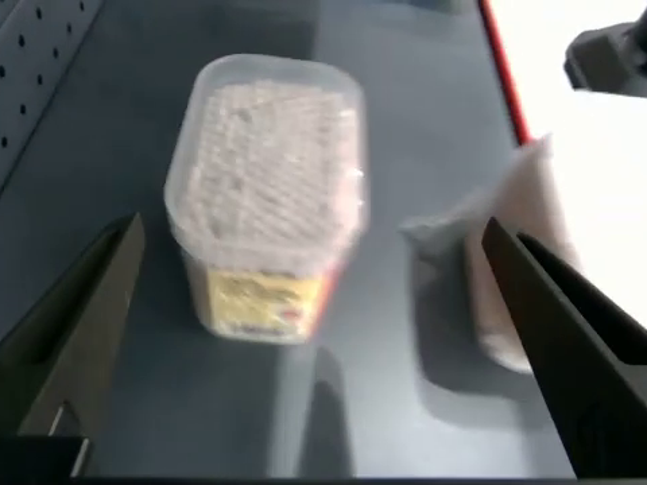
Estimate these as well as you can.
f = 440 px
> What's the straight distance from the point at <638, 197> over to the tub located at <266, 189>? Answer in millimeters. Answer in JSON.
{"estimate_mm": 132}
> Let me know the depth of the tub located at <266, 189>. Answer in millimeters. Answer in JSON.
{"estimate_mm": 139}
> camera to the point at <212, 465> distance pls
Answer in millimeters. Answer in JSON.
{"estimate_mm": 166}
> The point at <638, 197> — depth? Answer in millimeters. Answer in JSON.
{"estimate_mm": 167}
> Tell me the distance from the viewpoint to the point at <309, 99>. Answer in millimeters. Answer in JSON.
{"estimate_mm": 165}
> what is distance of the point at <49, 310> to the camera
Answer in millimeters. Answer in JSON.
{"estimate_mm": 85}
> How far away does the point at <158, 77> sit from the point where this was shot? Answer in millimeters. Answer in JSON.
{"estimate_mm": 289}
